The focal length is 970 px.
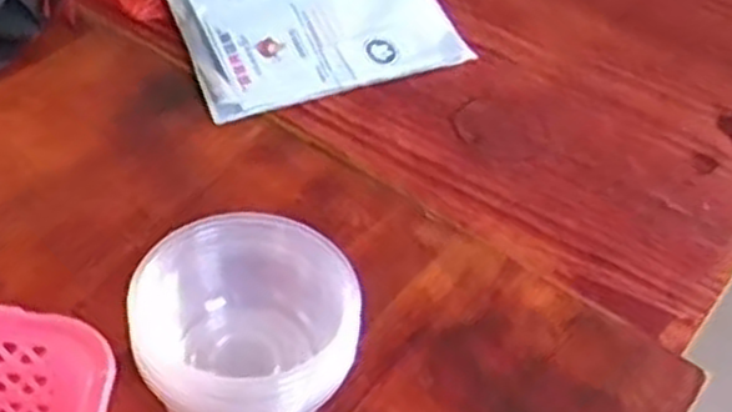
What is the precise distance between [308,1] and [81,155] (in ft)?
0.757

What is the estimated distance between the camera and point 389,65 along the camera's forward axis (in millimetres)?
778

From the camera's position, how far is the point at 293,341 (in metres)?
0.543

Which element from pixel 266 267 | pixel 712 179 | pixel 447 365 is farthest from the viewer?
pixel 712 179

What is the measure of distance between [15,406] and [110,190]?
0.187m

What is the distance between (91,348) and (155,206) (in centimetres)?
17.9

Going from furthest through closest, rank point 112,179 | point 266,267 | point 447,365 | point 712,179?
point 712,179 → point 112,179 → point 447,365 → point 266,267

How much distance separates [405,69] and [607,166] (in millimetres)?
172

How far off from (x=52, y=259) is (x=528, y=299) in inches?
11.96

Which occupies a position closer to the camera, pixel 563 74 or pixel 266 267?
pixel 266 267

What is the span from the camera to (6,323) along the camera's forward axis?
483mm

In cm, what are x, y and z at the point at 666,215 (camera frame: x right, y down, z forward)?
(21.1, 0.6, 71.6)

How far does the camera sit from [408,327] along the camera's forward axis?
1.995 ft

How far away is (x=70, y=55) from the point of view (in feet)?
2.447

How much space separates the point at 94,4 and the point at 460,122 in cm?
32.9

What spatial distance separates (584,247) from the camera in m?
0.676

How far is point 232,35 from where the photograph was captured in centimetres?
75.3

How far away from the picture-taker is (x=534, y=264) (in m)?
0.659

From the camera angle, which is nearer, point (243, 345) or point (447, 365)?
point (243, 345)

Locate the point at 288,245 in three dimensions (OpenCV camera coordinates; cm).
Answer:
(-4.2, 2.1, 52.9)

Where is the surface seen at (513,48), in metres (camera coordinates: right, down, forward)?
(0.124, -0.135, 0.835)

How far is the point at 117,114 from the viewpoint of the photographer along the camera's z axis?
70.4cm

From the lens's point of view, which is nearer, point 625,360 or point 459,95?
point 625,360
